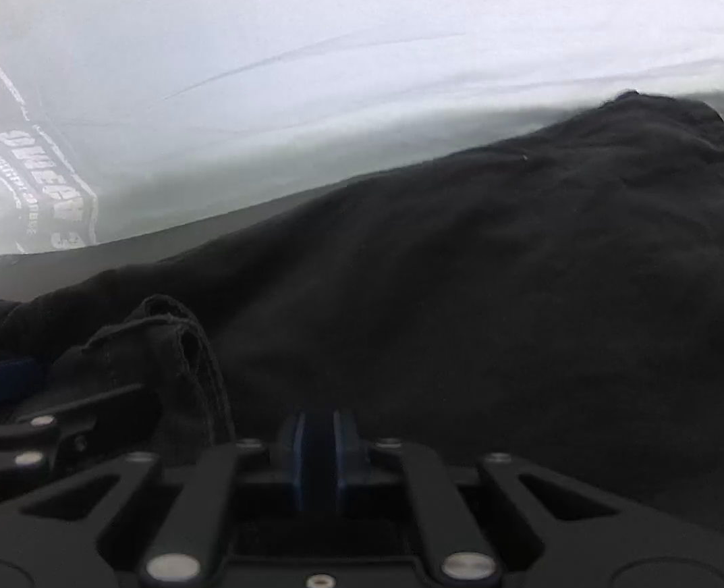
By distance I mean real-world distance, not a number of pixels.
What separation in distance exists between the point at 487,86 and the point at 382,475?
0.798 ft

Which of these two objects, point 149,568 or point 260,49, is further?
point 260,49

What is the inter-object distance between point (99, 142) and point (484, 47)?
0.264 meters

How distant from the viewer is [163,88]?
27.8 centimetres

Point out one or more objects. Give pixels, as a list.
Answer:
- garment (517, 269)

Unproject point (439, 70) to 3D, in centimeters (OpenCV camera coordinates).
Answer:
(4.5, -12.5, 26.3)

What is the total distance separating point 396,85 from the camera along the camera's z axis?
271mm

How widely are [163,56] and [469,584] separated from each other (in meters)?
0.301

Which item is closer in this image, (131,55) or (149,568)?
(149,568)

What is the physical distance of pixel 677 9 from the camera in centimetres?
21.9

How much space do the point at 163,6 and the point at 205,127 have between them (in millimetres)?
87

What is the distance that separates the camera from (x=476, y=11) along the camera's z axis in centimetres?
23.6

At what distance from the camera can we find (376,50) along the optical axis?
257mm

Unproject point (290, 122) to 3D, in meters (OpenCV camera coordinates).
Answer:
(-0.042, -0.104, 0.292)

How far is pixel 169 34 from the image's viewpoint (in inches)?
9.79

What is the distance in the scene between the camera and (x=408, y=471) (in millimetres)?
87

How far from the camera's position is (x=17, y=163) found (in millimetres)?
335

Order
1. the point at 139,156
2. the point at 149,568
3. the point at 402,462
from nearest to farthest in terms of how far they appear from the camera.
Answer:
the point at 149,568, the point at 402,462, the point at 139,156
